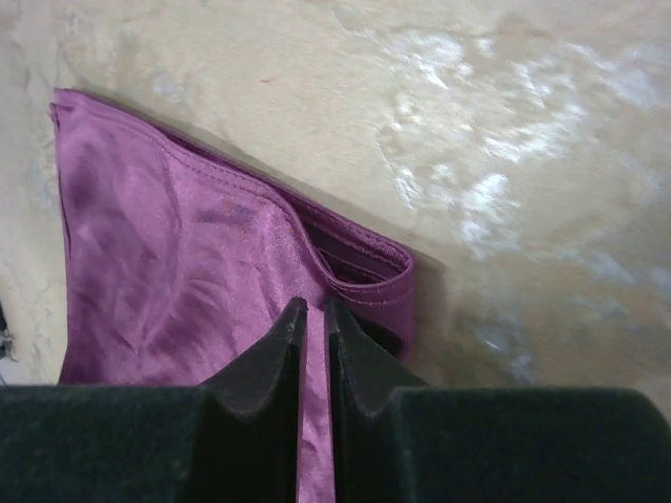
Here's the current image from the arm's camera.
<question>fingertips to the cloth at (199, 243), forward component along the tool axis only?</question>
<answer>4.8 cm</answer>
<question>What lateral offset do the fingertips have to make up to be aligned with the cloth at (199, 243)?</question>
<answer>5.1 cm to the left</answer>
